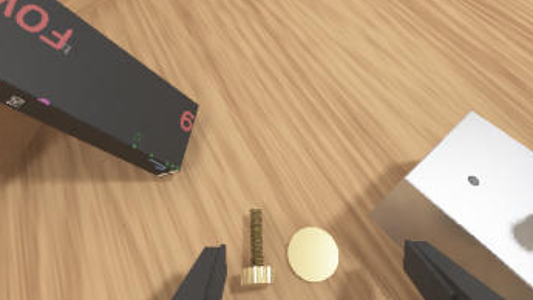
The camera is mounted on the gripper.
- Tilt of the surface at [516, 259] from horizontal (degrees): 1
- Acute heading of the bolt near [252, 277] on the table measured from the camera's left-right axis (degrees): 87
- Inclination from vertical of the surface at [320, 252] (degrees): 90
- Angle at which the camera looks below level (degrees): 61
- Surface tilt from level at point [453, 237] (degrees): 90
